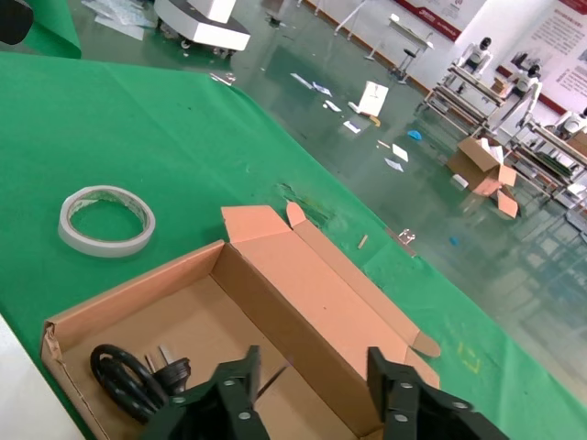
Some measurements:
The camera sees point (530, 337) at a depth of two hundred fifty-six centimetres.
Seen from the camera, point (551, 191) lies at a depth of five hundred seventy-three centimetres.
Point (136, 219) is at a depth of forty-one centimetres.
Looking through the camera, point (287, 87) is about three hundred forty-six centimetres away.
